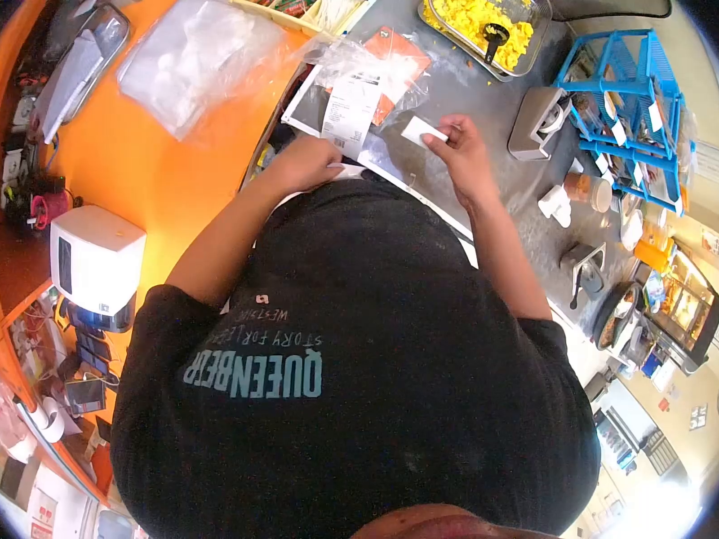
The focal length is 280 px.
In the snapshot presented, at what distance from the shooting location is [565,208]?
1.984 ft

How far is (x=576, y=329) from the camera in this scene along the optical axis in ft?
8.395

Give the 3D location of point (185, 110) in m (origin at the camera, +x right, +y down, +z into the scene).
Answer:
(-0.335, -0.309, 0.392)

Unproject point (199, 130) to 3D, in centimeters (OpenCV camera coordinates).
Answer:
(-31.1, -27.3, 42.3)

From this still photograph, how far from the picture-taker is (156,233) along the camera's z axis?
49.5cm

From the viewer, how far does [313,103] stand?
443 millimetres

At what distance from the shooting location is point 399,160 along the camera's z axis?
52.2 cm

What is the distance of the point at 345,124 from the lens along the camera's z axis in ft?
1.394

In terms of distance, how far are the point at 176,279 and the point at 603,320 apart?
1.455m

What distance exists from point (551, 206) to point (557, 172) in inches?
3.96

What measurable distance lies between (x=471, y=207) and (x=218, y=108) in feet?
1.575

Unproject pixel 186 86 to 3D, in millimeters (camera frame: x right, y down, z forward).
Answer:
(-327, -349, 362)

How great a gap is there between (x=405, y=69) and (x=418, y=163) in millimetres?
203

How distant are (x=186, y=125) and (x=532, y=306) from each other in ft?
2.215

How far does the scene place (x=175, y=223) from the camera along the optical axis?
1.633 feet

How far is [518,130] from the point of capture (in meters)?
0.515

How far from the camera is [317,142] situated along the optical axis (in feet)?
1.257
